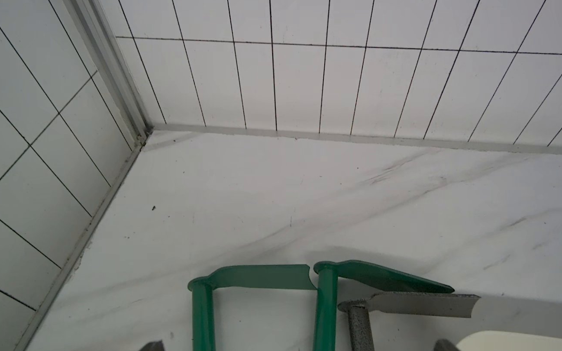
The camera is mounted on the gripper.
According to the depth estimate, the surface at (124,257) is 0.359 meters from the camera.
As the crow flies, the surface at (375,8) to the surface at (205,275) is 0.385 meters.
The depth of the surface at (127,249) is 0.366 meters.
